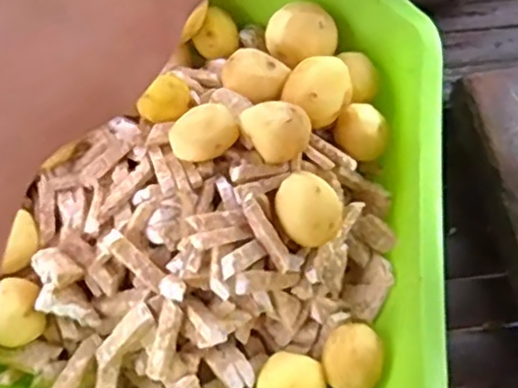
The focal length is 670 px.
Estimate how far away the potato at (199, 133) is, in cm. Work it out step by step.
Endpoints: (168, 133), (239, 133)
Real span: about 3.6 cm
Span in pixels = 239 - 168 = 71 px
Depth = focal length * real span / span in pixels = 670 * 3.6 / 71 = 34.0 cm
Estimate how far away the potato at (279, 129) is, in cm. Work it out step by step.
Endpoints: (240, 128), (311, 128)
Real span: about 3.6 cm
Span in pixels = 311 - 240 = 71 px
Depth = focal length * real span / span in pixels = 670 * 3.6 / 71 = 34.0 cm
